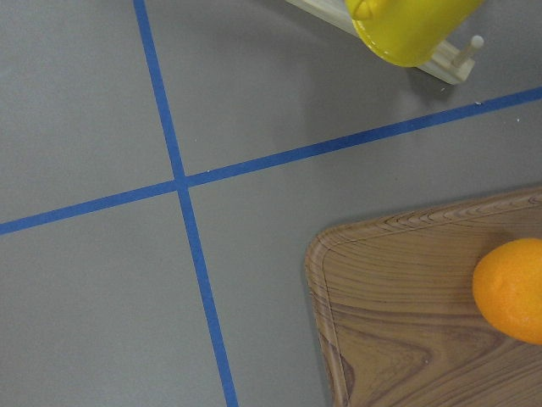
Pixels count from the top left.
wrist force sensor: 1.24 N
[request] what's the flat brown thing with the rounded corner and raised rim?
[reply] it looks like a wood-grain tray.
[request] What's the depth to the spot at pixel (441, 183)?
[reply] Approximately 34 centimeters
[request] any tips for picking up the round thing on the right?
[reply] grip it gently so it doesn't roll or get squashed
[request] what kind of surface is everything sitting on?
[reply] it's a plain grey surface with blue lines crossing on it.
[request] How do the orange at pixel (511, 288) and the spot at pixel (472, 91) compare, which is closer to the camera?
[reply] The orange at pixel (511, 288)
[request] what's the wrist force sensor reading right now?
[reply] 1.24 N
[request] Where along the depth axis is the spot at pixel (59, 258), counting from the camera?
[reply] Approximately 36 centimeters
